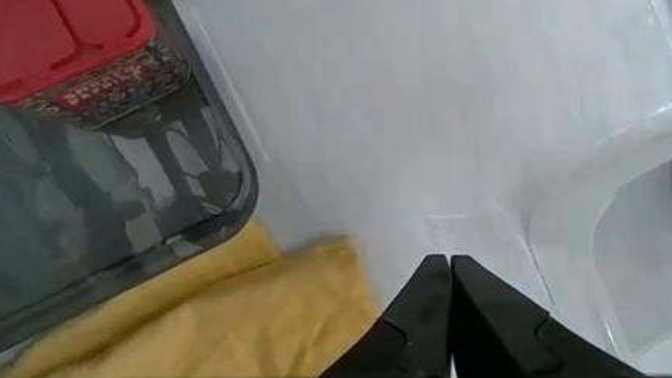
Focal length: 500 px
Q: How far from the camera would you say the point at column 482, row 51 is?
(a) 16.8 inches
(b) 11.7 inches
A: (b)
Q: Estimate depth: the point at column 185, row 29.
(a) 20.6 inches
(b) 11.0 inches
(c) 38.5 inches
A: (b)
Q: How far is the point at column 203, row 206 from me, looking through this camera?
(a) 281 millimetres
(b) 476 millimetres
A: (a)
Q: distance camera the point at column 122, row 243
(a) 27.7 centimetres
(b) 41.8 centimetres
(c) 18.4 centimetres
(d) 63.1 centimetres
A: (a)
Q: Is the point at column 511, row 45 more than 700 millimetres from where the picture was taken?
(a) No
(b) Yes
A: (a)
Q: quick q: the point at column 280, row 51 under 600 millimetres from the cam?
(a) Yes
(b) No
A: (a)
